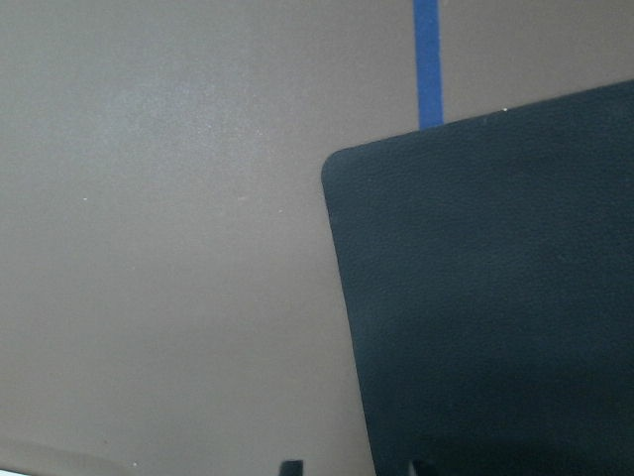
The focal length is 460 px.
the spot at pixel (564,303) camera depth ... 17 cm
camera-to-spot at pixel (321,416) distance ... 21 cm
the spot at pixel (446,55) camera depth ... 18 cm
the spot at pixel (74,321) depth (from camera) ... 24 cm
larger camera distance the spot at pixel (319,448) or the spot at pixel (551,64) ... the spot at pixel (319,448)
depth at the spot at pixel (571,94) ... 17 cm
